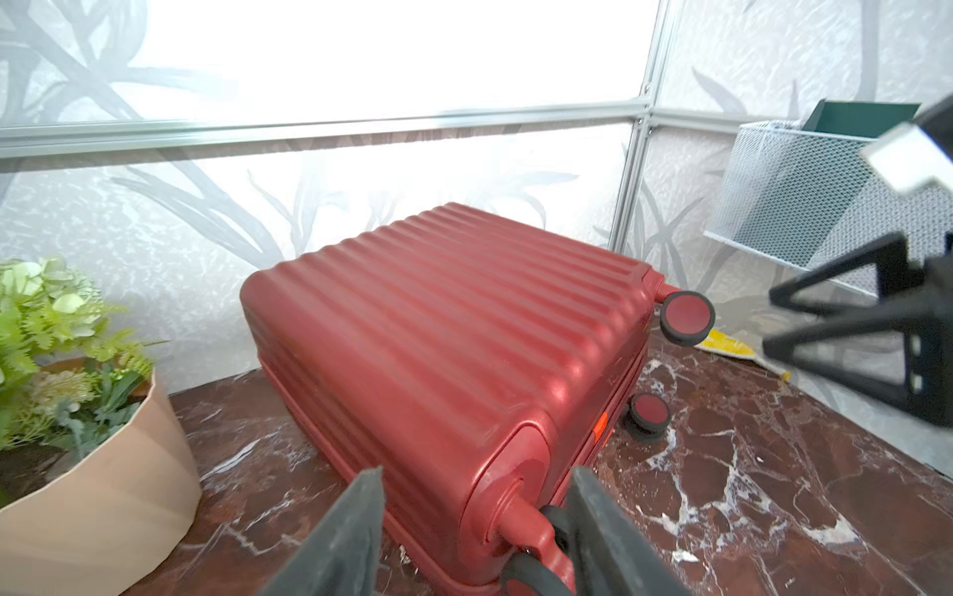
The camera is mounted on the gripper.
How should I move — left/right, up/down — so the gripper aims at the plant pot seen at column 94, row 530? Give it in millimeters.
Answer:
The end effector points straight at the plant pot seen at column 94, row 530 after shifting 344 millimetres to the left and 226 millimetres down.
How much reach is still needed along the approach axis to get level with the plant pot seen at column 94, row 530? Give it in millimeters.
Answer:
The remaining forward travel before the fingers are even with the plant pot seen at column 94, row 530 is 118 millimetres.
